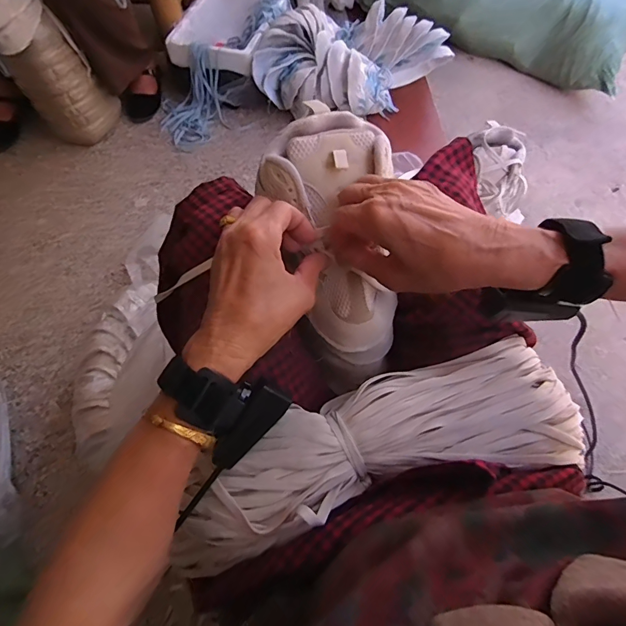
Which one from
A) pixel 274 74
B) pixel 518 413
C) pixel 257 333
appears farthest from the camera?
pixel 274 74

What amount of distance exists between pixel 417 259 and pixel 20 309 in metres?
0.974

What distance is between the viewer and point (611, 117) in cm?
127.6

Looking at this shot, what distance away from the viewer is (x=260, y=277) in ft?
0.922

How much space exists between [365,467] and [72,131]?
1218 mm

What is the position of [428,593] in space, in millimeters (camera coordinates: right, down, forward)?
(62, 150, 213)

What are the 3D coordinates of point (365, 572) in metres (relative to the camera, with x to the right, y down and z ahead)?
(0.031, 0.154, 0.236)

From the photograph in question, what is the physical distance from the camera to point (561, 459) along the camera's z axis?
13.11 inches

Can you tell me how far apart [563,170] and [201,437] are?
4.253 feet

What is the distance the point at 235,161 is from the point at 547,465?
1037 mm

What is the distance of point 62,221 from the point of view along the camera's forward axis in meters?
1.024

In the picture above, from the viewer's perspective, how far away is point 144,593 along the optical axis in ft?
0.827

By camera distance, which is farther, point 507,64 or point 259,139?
point 507,64

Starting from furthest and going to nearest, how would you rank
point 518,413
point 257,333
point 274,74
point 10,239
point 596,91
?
1. point 596,91
2. point 274,74
3. point 10,239
4. point 518,413
5. point 257,333

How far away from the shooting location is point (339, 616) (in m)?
0.206

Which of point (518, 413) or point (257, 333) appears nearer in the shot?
point (257, 333)

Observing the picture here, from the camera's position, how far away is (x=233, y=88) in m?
1.124

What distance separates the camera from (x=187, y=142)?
1.138 meters

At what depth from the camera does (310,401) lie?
396 mm

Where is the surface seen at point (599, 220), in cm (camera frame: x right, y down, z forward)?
(80.1, -25.9, 111.7)

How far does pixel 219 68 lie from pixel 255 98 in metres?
0.116

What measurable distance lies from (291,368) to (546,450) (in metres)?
0.227

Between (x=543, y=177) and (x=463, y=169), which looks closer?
(x=463, y=169)
